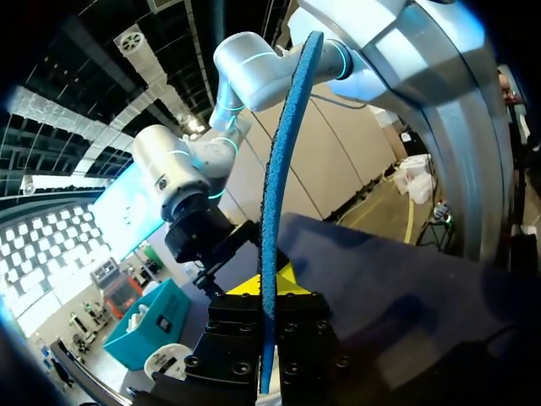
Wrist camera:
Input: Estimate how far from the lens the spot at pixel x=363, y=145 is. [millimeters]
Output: Depth: 2247 mm.
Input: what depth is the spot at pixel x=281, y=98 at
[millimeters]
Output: Looks like 315 mm.
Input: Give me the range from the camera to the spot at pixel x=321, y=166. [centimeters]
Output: I'd say 223.5 cm.
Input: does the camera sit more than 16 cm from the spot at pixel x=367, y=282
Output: yes
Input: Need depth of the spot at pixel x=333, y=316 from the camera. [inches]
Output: Estimated at 10.0 in.
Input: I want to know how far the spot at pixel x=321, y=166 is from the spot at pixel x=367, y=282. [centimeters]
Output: Roughly 213.8 cm in a straight line.
